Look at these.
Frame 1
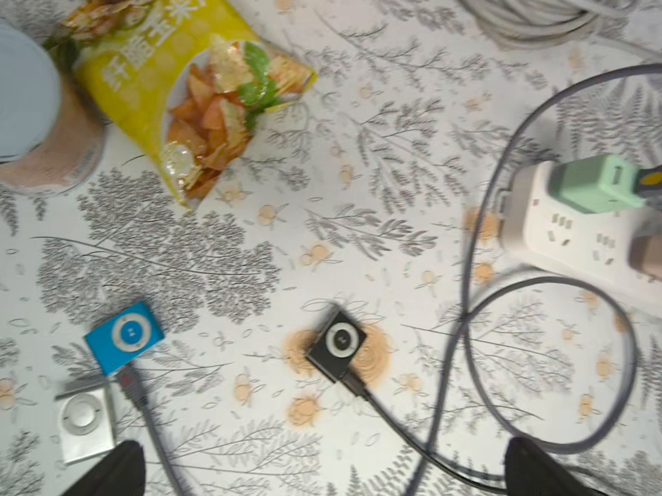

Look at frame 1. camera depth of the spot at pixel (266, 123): 11.1 inches
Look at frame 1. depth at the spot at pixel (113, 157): 10.0 inches
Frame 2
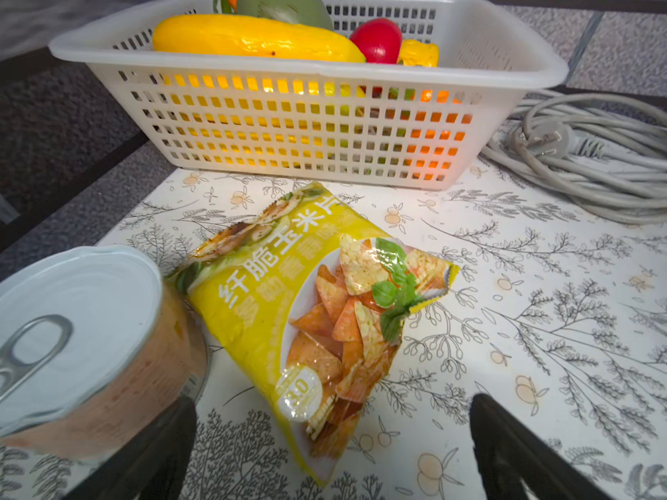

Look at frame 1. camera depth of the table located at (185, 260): 10.1 inches
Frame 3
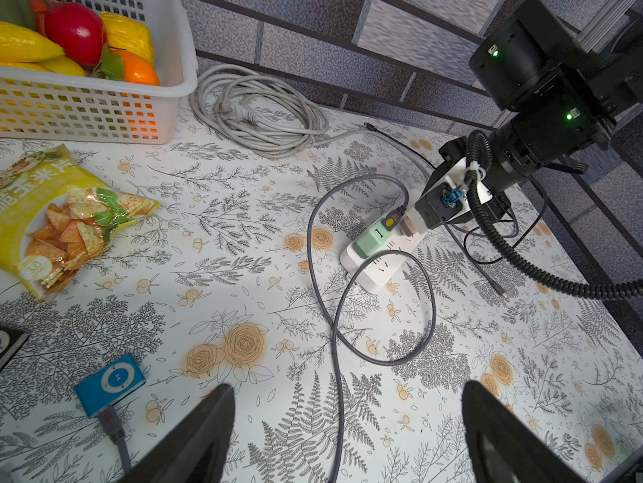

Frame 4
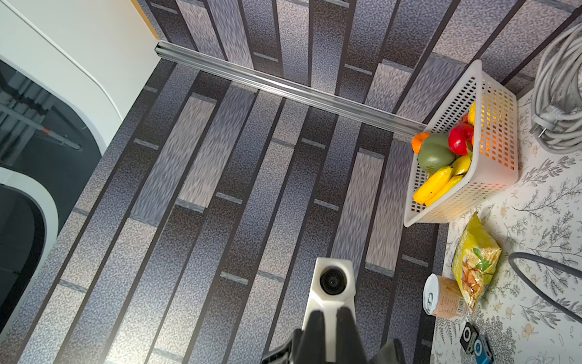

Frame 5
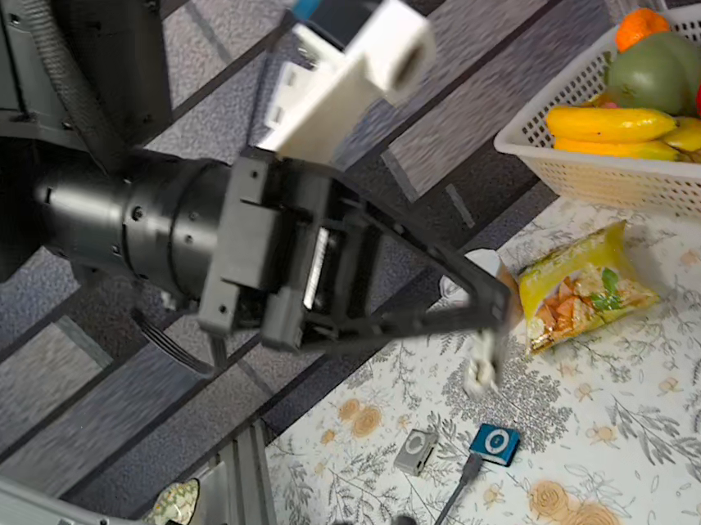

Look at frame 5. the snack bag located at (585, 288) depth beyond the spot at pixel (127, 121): 11.5 inches
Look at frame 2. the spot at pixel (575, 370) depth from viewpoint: 6.4 inches
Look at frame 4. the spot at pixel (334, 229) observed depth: 31.4 inches
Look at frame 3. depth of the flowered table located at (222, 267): 13.3 inches
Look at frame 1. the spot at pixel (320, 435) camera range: 10.4 inches
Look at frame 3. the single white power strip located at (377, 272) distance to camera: 14.6 inches
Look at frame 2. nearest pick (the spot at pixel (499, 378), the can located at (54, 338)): the can located at (54, 338)
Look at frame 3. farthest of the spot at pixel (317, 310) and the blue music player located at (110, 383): the spot at pixel (317, 310)
